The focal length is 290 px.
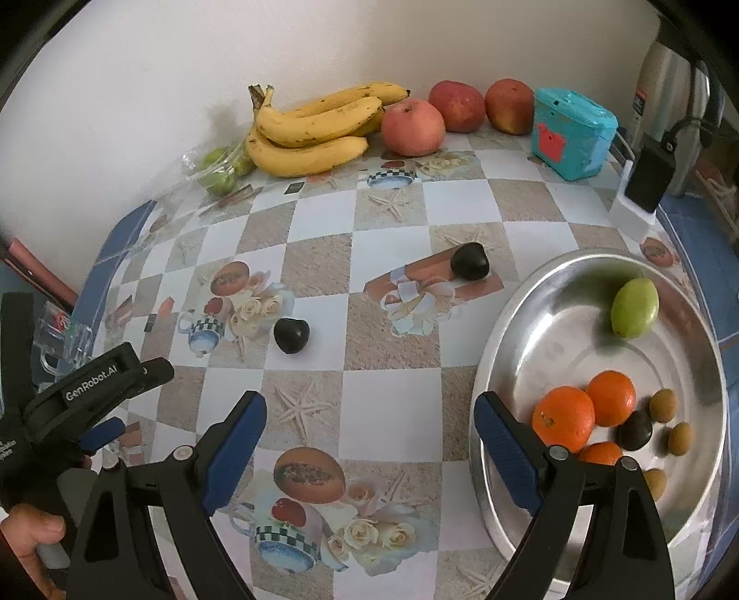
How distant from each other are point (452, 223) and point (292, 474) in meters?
0.235

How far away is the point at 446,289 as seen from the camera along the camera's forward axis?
0.665 feet

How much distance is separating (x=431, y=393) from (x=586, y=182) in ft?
0.946

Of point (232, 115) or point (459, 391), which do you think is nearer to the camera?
point (459, 391)

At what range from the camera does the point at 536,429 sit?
13.0 cm

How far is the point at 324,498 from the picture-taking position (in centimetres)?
15.8

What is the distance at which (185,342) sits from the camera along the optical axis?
0.246 meters

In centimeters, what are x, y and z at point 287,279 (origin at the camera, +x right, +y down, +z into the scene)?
(-7.1, -3.3, 24.3)

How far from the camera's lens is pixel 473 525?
0.130 m

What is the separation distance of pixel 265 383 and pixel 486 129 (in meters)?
0.392

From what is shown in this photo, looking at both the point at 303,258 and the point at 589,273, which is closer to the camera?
the point at 589,273

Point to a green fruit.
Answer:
(634, 308)

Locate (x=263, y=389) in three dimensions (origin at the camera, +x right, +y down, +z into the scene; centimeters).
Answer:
(-8.0, 5.5, 20.3)

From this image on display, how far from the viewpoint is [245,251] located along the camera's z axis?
0.899ft

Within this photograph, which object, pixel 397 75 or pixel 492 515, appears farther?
pixel 397 75

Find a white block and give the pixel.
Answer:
(632, 219)

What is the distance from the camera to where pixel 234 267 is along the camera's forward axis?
0.269 meters

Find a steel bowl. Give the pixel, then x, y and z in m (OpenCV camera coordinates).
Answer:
[503, 323], at (0.078, 0.004, 0.150)

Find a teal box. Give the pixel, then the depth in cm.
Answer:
(572, 132), 17.3 cm

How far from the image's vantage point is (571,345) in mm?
161

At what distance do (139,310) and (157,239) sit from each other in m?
0.133
